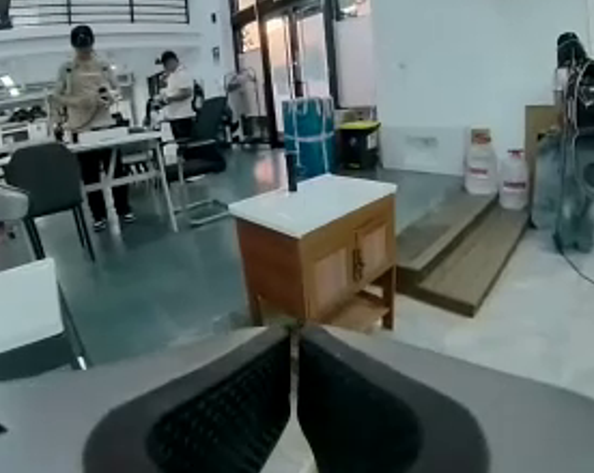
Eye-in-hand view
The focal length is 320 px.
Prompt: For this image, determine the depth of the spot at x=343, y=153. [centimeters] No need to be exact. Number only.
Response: 379

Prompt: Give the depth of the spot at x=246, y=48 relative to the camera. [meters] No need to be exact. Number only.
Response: 5.63

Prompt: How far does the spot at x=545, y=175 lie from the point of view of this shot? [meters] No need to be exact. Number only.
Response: 2.17

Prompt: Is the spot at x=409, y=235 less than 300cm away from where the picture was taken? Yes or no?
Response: yes

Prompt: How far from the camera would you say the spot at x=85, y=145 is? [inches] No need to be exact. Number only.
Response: 72

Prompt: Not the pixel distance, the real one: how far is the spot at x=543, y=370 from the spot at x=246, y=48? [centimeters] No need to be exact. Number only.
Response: 648

